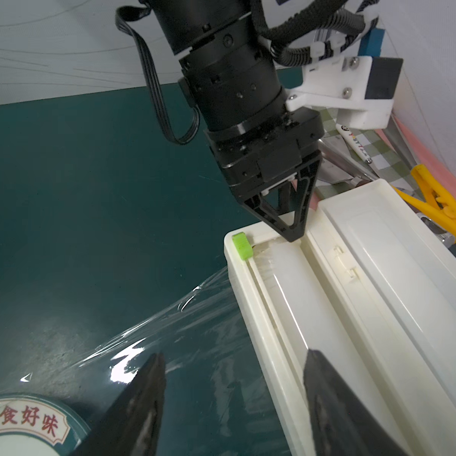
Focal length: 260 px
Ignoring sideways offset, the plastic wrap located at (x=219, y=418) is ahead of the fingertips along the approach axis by 6.9 cm.
